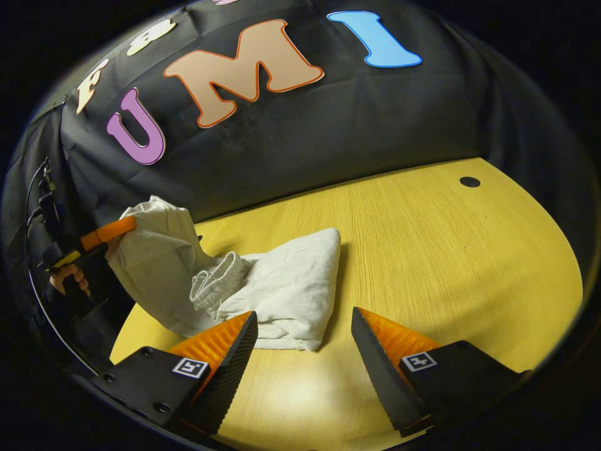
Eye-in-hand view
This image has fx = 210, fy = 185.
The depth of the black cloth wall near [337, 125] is 43.5 cm.
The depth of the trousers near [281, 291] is 25.5 cm.
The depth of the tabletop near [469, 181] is 35.8 cm.
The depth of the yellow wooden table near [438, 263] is 24.9 cm.
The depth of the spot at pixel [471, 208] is 29.9 cm.
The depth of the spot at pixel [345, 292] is 28.4 cm.
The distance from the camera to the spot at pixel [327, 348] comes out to 21.8 cm.
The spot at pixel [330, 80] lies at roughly 35.6 cm from the camera.
